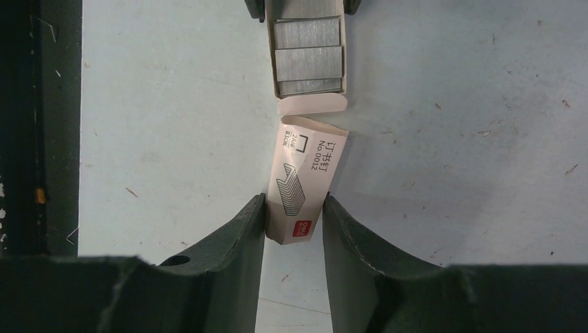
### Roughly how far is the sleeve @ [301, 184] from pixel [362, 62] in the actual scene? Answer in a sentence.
It comes to 2.4 inches.

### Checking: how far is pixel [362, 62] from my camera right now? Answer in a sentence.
It's about 5.2 inches away.

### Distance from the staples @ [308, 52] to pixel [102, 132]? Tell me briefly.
About 4.0 inches apart.

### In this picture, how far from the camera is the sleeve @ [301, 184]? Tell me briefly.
Somewhere near 5.0 inches.

